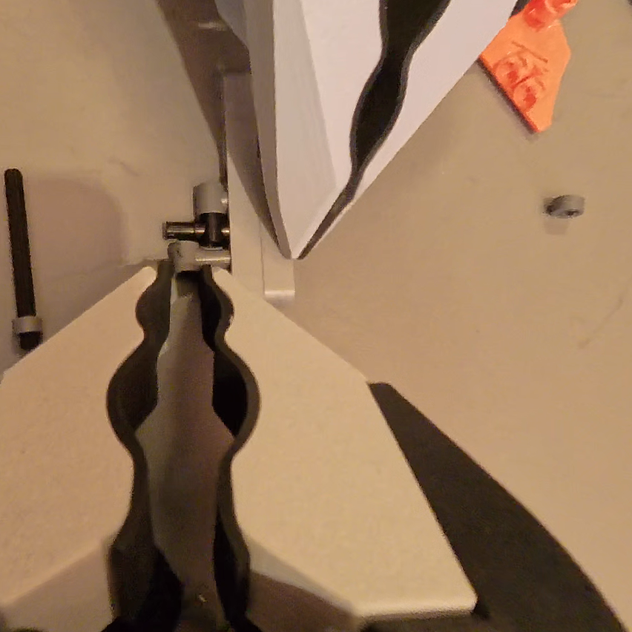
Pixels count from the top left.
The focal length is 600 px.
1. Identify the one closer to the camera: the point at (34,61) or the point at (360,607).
the point at (360,607)
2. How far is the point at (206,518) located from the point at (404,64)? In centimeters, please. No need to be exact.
11 centimetres
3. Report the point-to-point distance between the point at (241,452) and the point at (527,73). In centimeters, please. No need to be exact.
15 centimetres
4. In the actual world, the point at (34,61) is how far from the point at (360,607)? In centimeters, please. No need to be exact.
15 centimetres
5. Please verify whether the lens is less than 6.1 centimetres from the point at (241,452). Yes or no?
no
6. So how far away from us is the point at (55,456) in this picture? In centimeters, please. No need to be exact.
7 centimetres
